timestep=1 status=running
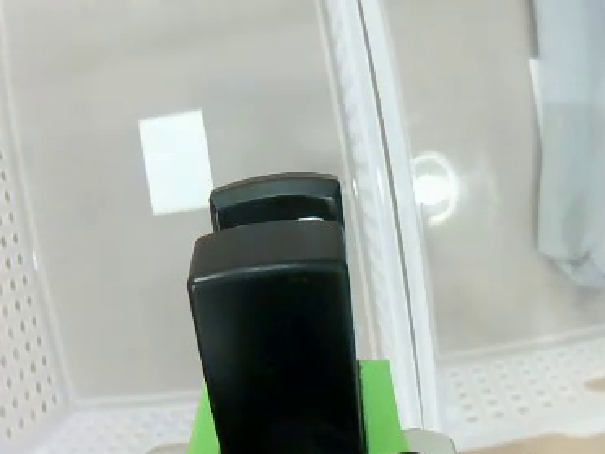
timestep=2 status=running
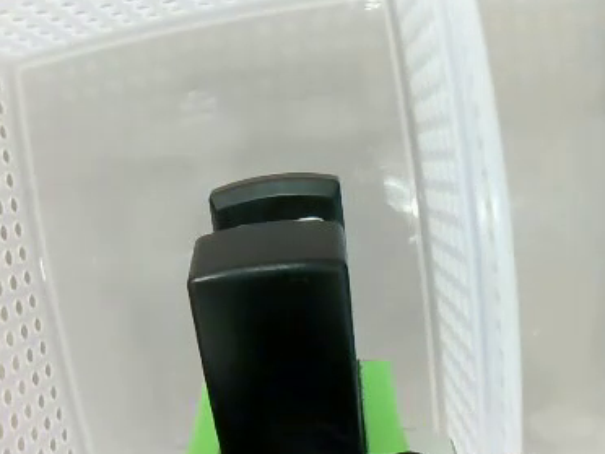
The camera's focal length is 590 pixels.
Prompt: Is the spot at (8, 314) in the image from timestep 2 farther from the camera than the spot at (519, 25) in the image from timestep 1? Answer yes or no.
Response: No

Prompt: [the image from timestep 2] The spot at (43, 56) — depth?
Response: About 25.9 centimetres

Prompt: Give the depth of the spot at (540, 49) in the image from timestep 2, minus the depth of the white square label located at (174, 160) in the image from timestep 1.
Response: -5.9 centimetres

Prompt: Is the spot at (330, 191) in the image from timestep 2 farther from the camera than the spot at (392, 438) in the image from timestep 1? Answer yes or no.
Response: Yes

